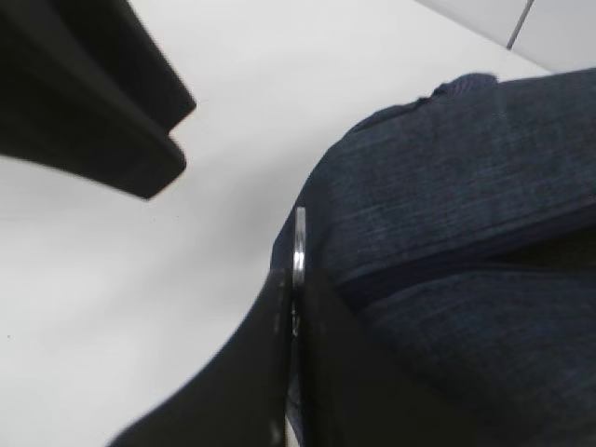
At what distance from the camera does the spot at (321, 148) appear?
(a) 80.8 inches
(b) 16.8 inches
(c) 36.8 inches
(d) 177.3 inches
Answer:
(b)
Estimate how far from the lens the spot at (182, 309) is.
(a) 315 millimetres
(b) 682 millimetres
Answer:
(a)
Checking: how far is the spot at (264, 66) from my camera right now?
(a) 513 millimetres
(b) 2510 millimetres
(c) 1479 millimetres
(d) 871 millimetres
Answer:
(a)
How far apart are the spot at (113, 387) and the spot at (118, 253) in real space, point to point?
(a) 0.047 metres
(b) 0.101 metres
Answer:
(b)
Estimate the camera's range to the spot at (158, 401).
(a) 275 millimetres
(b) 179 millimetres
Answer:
(a)
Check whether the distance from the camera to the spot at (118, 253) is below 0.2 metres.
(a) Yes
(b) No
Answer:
(b)
